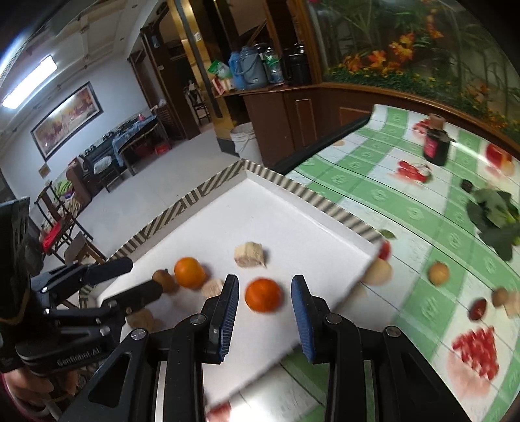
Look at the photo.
A lid slides in horizontally and hides the orange @ (262, 292) only after hiding the brown round fruit @ (163, 277). From which side of the image does it enter: right or left?
A: left
B: right
A: left

Would a gripper entering from the right border of the photo reach the brown round fruit @ (163, 277) sooner than one entering from the left border?
A: yes
B: no
B: no

